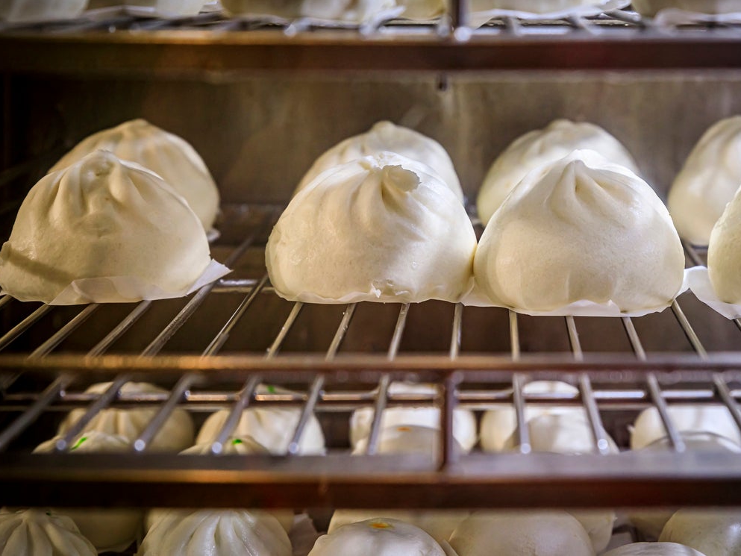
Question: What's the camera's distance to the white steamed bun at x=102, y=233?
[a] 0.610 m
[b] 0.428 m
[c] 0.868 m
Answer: a

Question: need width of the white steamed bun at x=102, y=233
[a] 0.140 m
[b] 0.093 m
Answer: b

